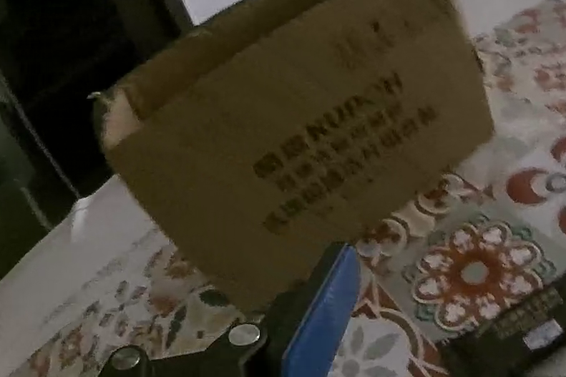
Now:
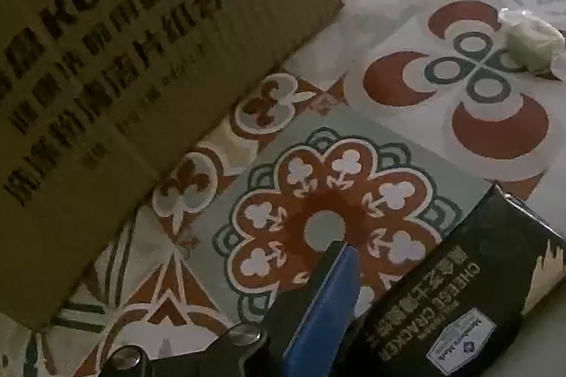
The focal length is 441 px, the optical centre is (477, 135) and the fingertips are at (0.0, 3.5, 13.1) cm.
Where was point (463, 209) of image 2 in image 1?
[557, 267]
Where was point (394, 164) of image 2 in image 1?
[520, 239]
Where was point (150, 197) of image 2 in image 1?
[355, 242]
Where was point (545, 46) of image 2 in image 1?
out of view
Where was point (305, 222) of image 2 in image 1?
[463, 267]
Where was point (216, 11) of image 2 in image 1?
[413, 134]
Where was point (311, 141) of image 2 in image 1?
[471, 221]
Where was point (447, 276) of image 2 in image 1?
[543, 301]
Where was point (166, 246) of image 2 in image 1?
[367, 273]
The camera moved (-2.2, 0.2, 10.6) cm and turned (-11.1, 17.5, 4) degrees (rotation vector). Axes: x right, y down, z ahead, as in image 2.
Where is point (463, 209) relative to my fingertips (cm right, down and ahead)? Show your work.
Match in image 1: (557, 267)
Lens distortion: too large to triangulate
Estimated depth ≈ 14.0 cm
Right of the camera = (x - centre x) * depth / focal length = (463 - 477) * 14.0 / 441 = -0.4 cm
Down from the camera = (y - centre y) * depth / focal length = (209 - 135) * 14.0 / 441 = 2.3 cm
From the fingertips = (right, down, depth) - fingertips = (-0.4, 2.3, 14.0) - (0.0, 3.5, 13.1) = (-0.4, -1.2, 0.9) cm
Is that point where the fingertips would close? maybe
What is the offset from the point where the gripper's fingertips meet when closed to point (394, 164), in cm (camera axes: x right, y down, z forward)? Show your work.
Match in image 1: (520, 239)
Lens distortion: too large to triangulate
Estimated depth ≈ 15.4 cm
Right of the camera = (x - centre x) * depth / focal length = (394 - 477) * 15.4 / 441 = -2.9 cm
Down from the camera = (y - centre y) * depth / focal length = (164 - 135) * 15.4 / 441 = 1.0 cm
From the fingertips = (right, down, depth) - fingertips = (-2.9, 1.0, 15.4) - (0.0, 3.5, 13.1) = (-2.9, -2.5, 2.3) cm
Is that point where the fingertips would close? no
